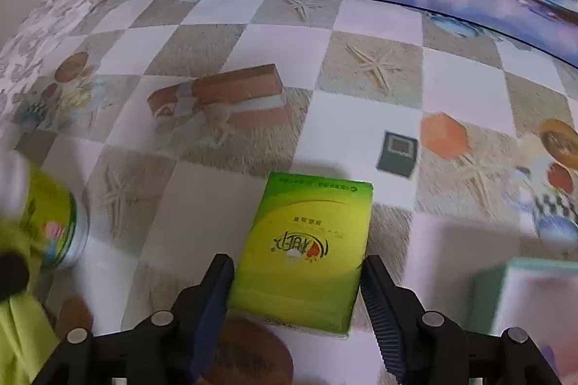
> For this image, determine the depth of the box at column 300, row 261. I need it in metres. Return JSON.
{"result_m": 0.109}
> How wide does the hand have to open to take the box at column 300, row 261 in metres? Return JSON.
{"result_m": 0.045}
